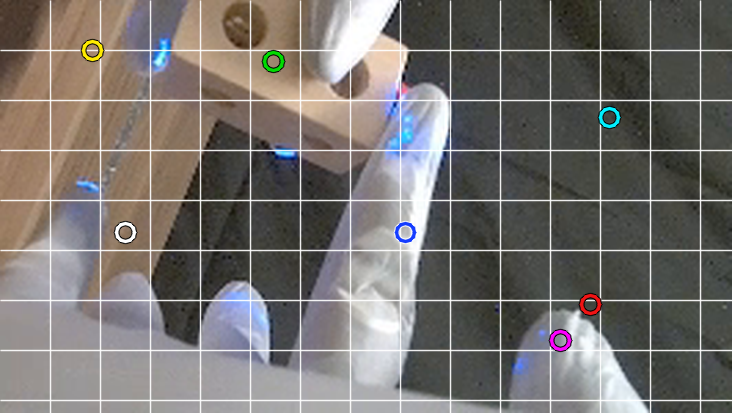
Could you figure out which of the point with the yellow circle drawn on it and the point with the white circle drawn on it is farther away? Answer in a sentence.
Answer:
As for the point with the yellow circle drawn on it and the point with the white circle drawn on it, the farther away is the point with the white circle drawn on it.
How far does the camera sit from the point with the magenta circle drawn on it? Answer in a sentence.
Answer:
The point with the magenta circle drawn on it is at a depth of 11.9 centimeters.
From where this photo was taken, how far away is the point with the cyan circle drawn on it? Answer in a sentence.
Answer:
The range from the camera to the point with the cyan circle drawn on it is 77.8 centimeters.
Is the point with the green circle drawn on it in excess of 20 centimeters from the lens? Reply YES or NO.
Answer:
NO
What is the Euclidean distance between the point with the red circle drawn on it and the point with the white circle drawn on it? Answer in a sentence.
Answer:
The segment joining the point with the red circle drawn on it and the point with the white circle drawn on it has a length of 51.8 centimeters.
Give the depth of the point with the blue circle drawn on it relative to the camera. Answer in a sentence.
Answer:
The camera's distance to the point with the blue circle drawn on it comes out to 14.1 centimeters.
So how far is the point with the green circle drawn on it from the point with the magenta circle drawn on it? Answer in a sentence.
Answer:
Measured point to point, the point with the green circle drawn on it and the point with the magenta circle drawn on it are 9.5 centimeters apart.
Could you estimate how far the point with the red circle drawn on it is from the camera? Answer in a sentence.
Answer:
The distance from the camera to the point with the red circle drawn on it is 72.6 centimeters.
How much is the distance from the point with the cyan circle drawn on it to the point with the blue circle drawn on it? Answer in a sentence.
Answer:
Between the point with the cyan circle drawn on it and the point with the blue circle drawn on it, the distance is 69.9 centimeters.
